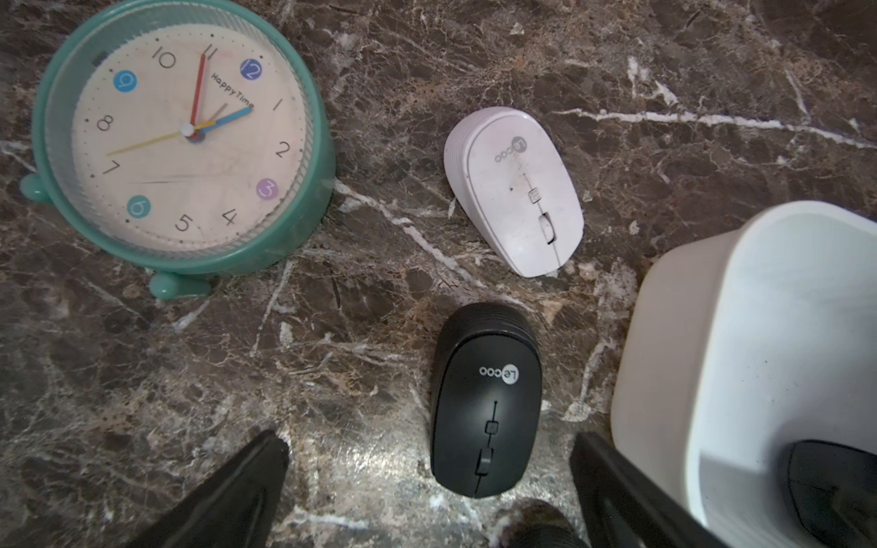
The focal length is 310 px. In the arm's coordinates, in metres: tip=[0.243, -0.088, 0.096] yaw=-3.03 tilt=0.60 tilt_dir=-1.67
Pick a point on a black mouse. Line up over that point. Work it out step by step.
Black mouse: pixel (488, 370)
Where the gripper would land: (408, 383)
Offset right in the picture: about 0.038 m
Offset up in the picture: about 0.012 m
Picture right, in the arm's axes = (cos(yaw), sin(yaw)) = (cos(-3.03), sin(-3.03)) = (-0.994, -0.111)
Picture up, in the arm's axes = (-sin(yaw), cos(yaw)) = (0.111, -0.994)
Move = offset right * picture right + offset up * picture up = 0.038 * (-0.994, -0.111) + 0.012 * (0.111, -0.994) = (-0.036, -0.016) m
Target = tip + move = (0.243, -0.088) + (-0.036, -0.016) = (0.207, -0.104) m
Length of the move = sqrt((-0.036)^2 + (-0.016)^2) = 0.039 m
Already lined up (within 0.02 m)? 0.039 >= 0.02, so no
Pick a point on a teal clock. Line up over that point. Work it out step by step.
Teal clock: pixel (184, 153)
Where the gripper would land: (408, 383)
Offset right in the picture: about -0.110 m
Offset up in the picture: about 0.110 m
Picture right, in the arm's axes = (cos(yaw), sin(yaw)) = (cos(-3.03), sin(-3.03)) = (-0.994, -0.111)
Picture up, in the arm's axes = (-sin(yaw), cos(yaw)) = (0.111, -0.994)
Move = offset right * picture right + offset up * picture up = -0.110 * (-0.994, -0.111) + 0.110 * (0.111, -0.994) = (0.122, -0.097) m
Target = tip + move = (0.243, -0.088) + (0.122, -0.097) = (0.365, -0.185) m
Length of the move = sqrt(0.122^2 + (-0.097)^2) = 0.156 m
Already lined up (within 0.02 m)? 0.156 >= 0.02, so no
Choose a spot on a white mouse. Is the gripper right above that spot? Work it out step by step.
White mouse: pixel (509, 179)
Where the gripper would land: (408, 383)
Offset right in the picture: about 0.051 m
Offset up in the picture: about 0.104 m
Picture right, in the arm's axes = (cos(yaw), sin(yaw)) = (cos(-3.03), sin(-3.03)) = (-0.994, -0.111)
Picture up, in the arm's axes = (-sin(yaw), cos(yaw)) = (0.111, -0.994)
Move = offset right * picture right + offset up * picture up = 0.051 * (-0.994, -0.111) + 0.104 * (0.111, -0.994) = (-0.039, -0.109) m
Target = tip + move = (0.243, -0.088) + (-0.039, -0.109) = (0.204, -0.197) m
Length of the move = sqrt((-0.039)^2 + (-0.109)^2) = 0.116 m
Lined up (within 0.02 m)? 0.116 >= 0.02, so no
